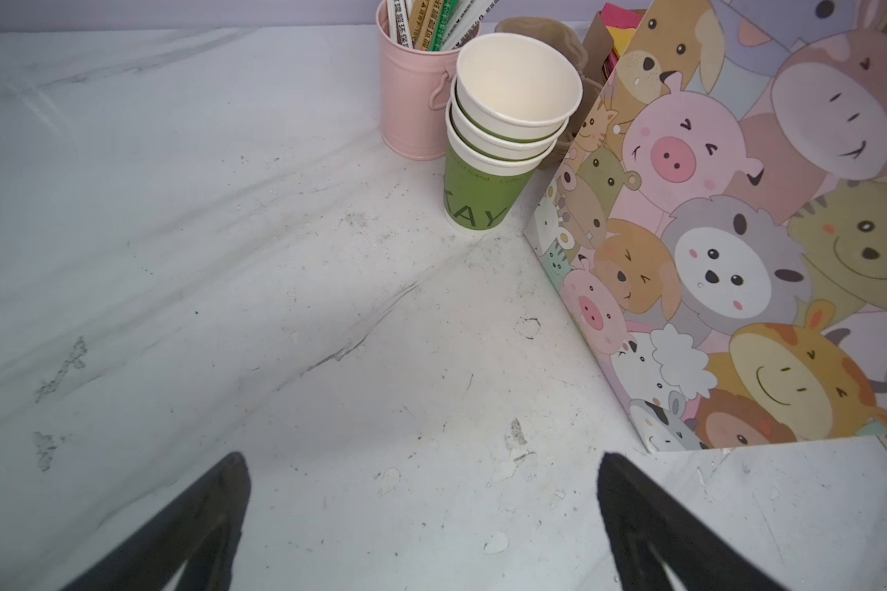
distance, fingertips to the pink cup at (417,75): 0.303 meters.
distance, fingertips to the white cartoon-animal paper bag at (731,230): 0.191 meters.
